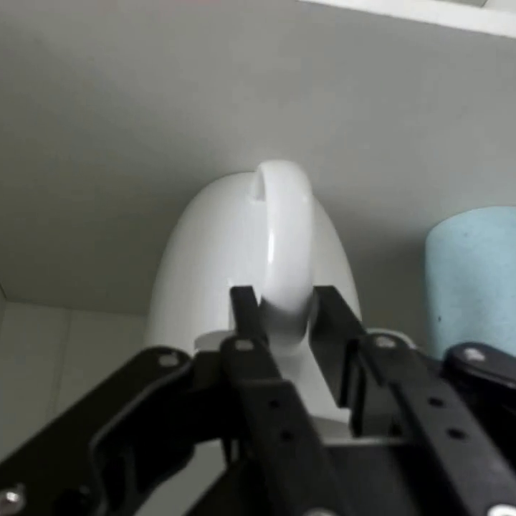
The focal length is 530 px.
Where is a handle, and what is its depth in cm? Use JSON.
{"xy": [280, 188], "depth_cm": 17.4}
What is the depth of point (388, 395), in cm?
10.3
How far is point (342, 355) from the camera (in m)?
0.14
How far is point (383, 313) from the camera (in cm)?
35.7
